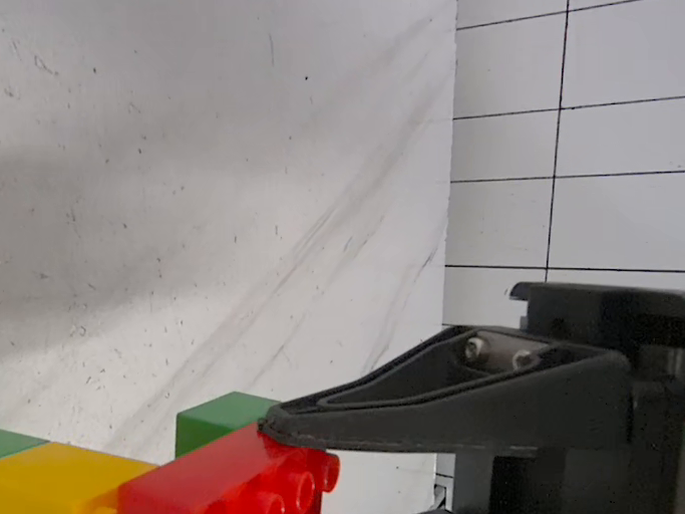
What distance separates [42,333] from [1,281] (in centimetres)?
2.5

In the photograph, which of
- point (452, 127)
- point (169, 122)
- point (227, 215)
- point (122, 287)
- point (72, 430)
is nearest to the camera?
point (72, 430)

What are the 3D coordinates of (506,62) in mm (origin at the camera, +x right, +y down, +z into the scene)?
(147, -170, 752)

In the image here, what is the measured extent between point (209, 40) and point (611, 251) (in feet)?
1.69

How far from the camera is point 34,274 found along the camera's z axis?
212mm

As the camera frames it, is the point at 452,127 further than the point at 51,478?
Yes

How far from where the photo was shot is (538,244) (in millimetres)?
745

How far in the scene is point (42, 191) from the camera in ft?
0.71

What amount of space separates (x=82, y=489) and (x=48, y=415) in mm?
92

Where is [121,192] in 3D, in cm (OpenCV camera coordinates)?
(-8.6, -2.3, 25.5)

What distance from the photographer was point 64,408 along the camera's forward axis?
0.734ft

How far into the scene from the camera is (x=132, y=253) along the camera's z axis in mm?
262

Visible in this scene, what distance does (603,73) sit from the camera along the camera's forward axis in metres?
0.72

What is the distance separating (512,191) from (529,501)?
1.877 ft

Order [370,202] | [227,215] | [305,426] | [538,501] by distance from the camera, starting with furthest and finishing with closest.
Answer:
1. [370,202]
2. [227,215]
3. [538,501]
4. [305,426]

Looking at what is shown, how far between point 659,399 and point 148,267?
0.597ft

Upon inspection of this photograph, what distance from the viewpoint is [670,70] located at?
703 millimetres

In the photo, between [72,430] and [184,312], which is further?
[184,312]

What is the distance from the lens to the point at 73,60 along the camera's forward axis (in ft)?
0.76

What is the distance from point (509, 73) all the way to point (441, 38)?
104 millimetres

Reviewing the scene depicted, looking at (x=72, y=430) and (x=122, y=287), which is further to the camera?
(x=122, y=287)

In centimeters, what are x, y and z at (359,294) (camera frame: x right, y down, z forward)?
(0.8, 2.8, 51.2)

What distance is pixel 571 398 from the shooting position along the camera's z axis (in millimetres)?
169
